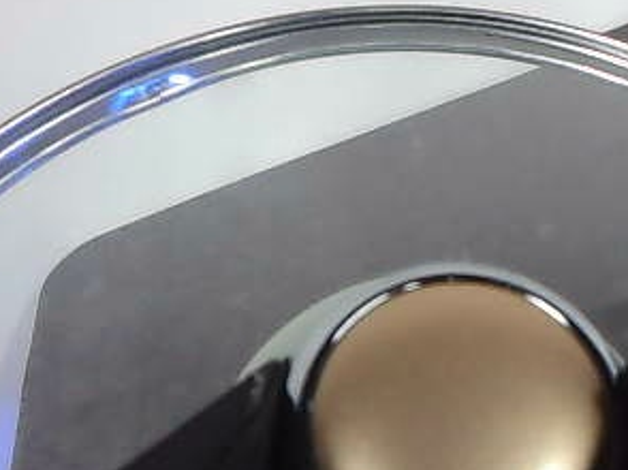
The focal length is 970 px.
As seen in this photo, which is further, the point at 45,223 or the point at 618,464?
the point at 45,223

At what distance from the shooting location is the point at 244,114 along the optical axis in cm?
86.0

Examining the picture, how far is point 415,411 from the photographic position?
0.111m

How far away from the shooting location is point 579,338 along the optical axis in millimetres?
115

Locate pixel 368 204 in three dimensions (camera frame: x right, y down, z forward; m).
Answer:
(0.046, -0.026, 0.820)

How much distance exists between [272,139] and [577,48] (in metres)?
0.685

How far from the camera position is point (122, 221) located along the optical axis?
921mm

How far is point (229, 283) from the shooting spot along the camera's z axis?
82.8 centimetres

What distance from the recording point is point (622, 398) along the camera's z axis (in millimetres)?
115

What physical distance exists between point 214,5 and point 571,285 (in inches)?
13.98

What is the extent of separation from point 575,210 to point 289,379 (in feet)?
2.053

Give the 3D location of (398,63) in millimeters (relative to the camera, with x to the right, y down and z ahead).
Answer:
(73, -151, 844)

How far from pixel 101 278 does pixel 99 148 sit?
0.118 meters

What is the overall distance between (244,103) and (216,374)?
0.238 meters

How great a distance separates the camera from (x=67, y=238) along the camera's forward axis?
926mm

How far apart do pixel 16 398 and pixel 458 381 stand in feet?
2.922

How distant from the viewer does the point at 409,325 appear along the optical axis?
0.115m

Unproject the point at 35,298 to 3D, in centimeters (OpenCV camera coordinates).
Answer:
(-25.8, 5.8, 96.9)

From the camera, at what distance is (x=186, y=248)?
88.0cm
